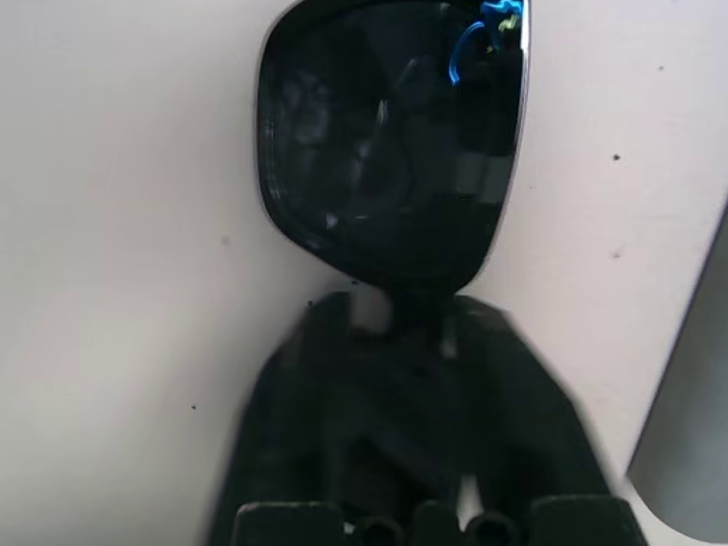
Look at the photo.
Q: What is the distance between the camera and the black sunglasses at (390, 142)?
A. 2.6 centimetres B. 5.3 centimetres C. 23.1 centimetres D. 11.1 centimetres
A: D. 11.1 centimetres
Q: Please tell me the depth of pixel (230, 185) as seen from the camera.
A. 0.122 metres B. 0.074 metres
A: A. 0.122 metres
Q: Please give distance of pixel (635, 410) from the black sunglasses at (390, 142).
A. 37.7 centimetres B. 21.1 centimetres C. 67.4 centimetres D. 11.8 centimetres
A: D. 11.8 centimetres
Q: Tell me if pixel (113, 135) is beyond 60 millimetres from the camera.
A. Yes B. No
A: A. Yes
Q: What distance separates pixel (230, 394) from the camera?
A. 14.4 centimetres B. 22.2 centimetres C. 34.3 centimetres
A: A. 14.4 centimetres
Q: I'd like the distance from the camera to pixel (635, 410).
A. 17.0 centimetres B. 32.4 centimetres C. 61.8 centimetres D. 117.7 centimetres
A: A. 17.0 centimetres
